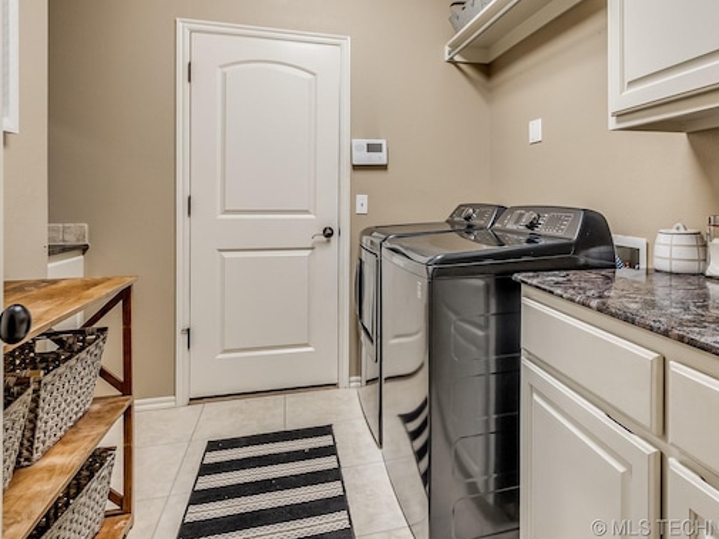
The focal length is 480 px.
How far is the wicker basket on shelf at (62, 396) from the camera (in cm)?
130.6
